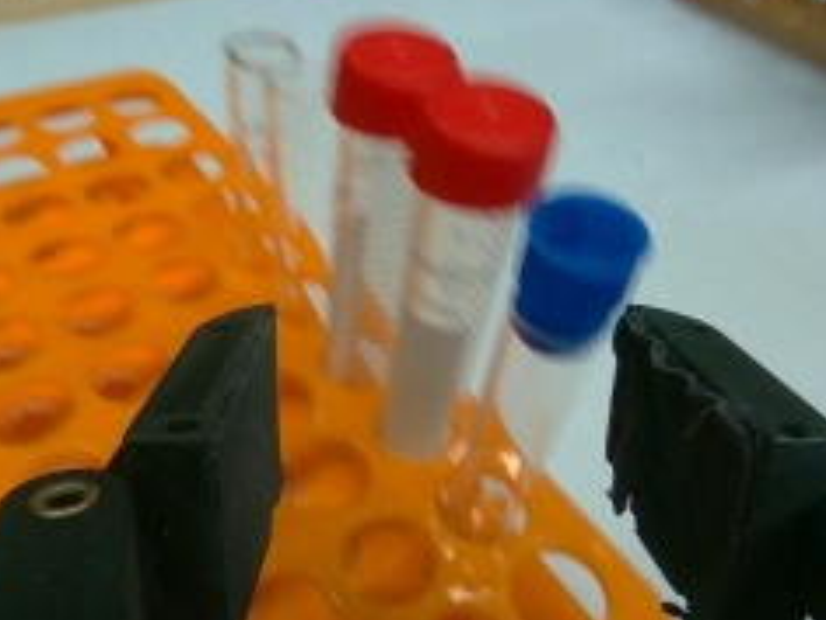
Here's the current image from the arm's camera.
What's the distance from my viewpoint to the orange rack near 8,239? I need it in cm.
Approximately 19.8 centimetres
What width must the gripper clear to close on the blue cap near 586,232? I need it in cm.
Approximately 1.4 centimetres
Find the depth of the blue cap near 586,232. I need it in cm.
Approximately 10.3 centimetres
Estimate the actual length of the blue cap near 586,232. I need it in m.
Approximately 0.023 metres
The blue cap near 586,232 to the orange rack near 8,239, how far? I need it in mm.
Approximately 157 millimetres
